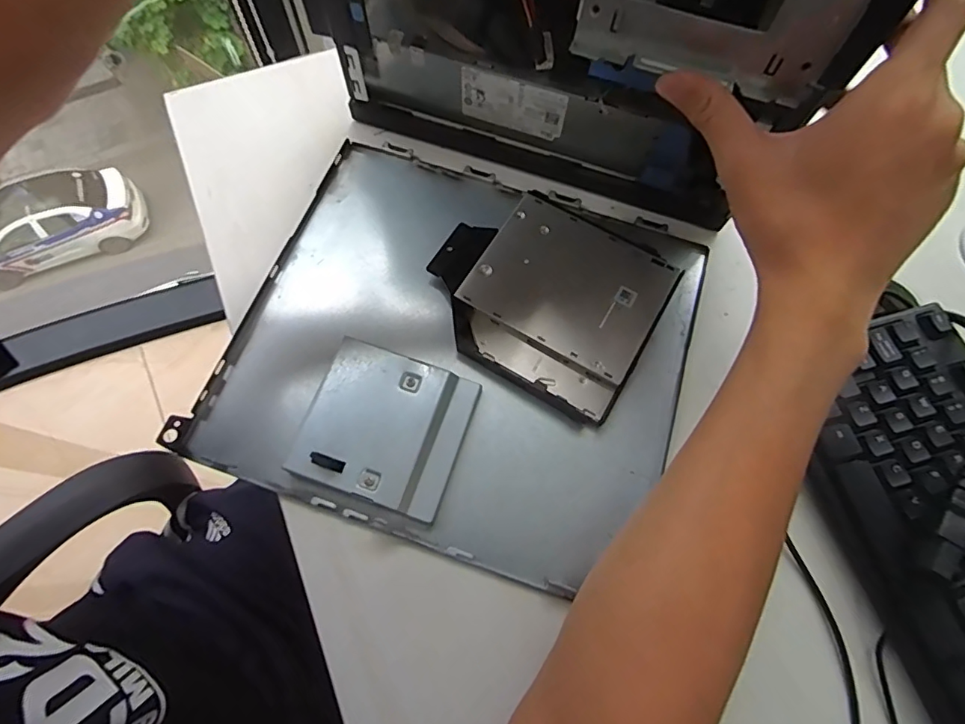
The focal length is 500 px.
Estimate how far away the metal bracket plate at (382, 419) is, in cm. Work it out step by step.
Endpoints: (312, 399), (458, 453)
Physical span ≈ 9.9 cm
Span in the image = √((458 − 312)² + (453 − 399)²) = 156 px
Depth = focal length × physical span / span in the image = 500 × 9.9 / 156 = 31.7 cm
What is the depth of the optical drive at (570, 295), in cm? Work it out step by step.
Endpoints: (443, 243), (642, 351)
Physical span ≈ 16.1 cm
Span in the image = √((642 − 443)² + (351 − 243)²) = 226 px
Depth = focal length × physical span / span in the image = 500 × 16.1 / 226 = 35.6 cm
